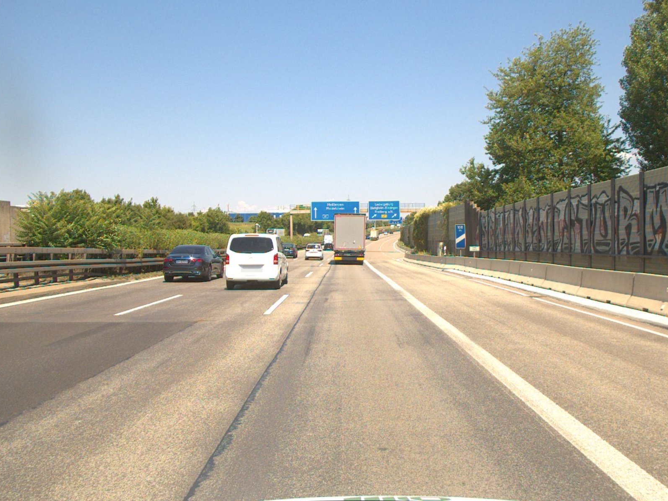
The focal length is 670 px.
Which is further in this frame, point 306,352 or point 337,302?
point 337,302

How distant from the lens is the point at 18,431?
5.78 m

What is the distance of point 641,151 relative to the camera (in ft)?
138

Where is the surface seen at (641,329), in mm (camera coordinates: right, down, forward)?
(5831, 1423, 12545)

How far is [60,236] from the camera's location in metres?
25.3

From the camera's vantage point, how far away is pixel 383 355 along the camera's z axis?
31.2 feet

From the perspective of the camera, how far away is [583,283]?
19.4 meters

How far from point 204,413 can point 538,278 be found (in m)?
19.4

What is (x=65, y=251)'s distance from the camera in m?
23.6

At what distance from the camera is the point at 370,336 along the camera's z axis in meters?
11.5

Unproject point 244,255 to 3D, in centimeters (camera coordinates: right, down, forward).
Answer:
(-285, 14, 2162)

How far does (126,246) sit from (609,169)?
28212 millimetres

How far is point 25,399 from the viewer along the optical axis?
705cm

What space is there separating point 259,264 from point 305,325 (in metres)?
8.81

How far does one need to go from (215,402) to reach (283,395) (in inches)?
28.5

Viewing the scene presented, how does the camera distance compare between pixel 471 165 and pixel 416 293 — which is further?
pixel 471 165

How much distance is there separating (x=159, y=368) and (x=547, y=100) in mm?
38232

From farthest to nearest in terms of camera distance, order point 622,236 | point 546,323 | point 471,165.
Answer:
point 471,165 → point 622,236 → point 546,323

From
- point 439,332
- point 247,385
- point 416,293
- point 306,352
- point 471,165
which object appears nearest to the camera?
point 247,385

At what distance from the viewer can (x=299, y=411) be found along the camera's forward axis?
634cm

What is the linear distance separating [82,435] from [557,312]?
12549 millimetres

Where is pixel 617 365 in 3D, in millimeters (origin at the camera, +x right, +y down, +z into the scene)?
(3768, 1465, 8838)

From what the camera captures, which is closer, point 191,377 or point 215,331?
point 191,377
